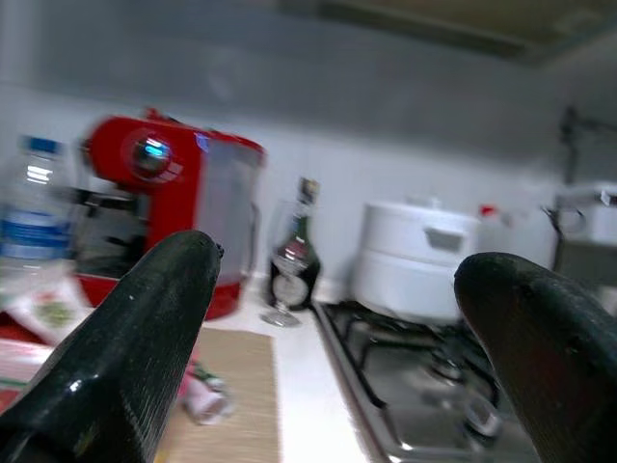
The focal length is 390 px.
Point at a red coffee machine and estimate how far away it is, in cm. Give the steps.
Location: (183, 177)
Endpoints: (86, 204), (255, 221)
Size in pixels = sqrt((255 - 86)^2 + (221 - 204)^2) = 170 px
True size: about 24.1 cm
Depth = focal length * true size / size in pixels = 390 * 24.1 / 170 = 55.3 cm
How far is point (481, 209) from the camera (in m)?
0.788
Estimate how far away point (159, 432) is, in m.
0.070
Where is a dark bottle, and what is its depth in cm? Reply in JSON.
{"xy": [299, 245], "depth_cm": 65.5}
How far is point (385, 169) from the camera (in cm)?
80.2
